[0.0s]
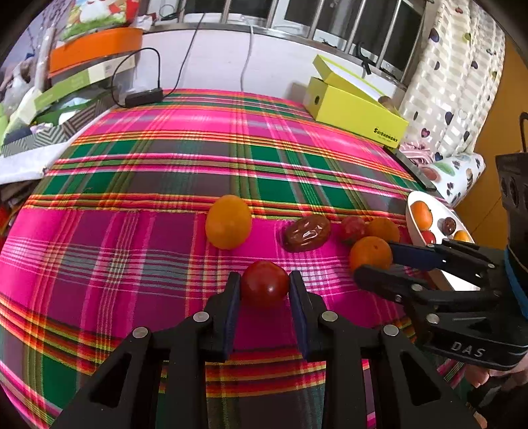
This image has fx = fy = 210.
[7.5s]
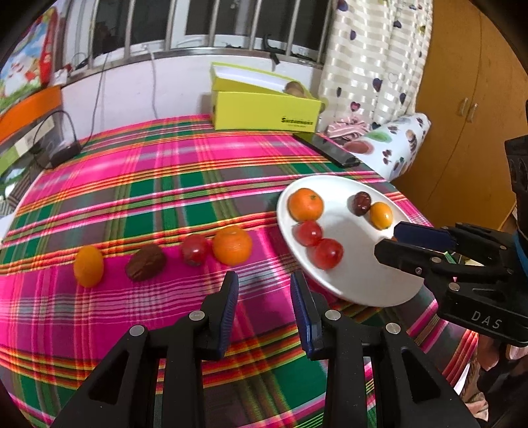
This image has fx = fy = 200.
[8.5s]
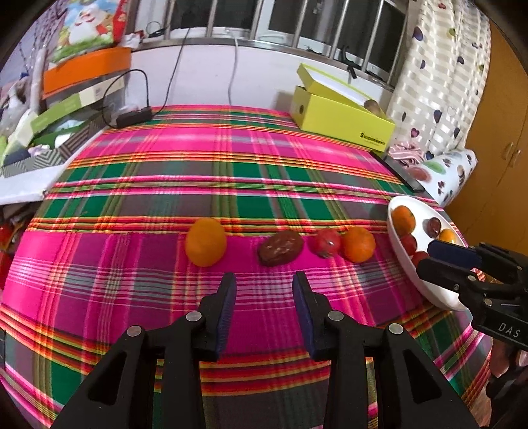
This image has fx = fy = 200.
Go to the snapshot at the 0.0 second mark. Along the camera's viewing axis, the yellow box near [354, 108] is 40.4 cm out.
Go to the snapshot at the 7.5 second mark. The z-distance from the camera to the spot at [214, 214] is 22.9 cm.
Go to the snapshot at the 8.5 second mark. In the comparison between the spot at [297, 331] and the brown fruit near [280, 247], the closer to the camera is the spot at [297, 331].
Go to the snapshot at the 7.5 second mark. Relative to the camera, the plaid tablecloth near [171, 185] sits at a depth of 25.9 cm.
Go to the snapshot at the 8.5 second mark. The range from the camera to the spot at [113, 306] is 11.6 cm.
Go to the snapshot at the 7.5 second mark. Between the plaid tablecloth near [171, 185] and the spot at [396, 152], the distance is 64.5 cm.
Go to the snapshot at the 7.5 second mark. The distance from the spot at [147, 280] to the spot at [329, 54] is 78.7 cm.
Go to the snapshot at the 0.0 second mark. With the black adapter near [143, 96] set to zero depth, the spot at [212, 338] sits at -26.6 cm.
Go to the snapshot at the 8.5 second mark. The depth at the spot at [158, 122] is 36.3 cm.
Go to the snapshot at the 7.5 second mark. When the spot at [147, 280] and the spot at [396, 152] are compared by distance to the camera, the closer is the spot at [147, 280].
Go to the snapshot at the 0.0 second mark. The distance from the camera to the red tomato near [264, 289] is 10.5 cm.
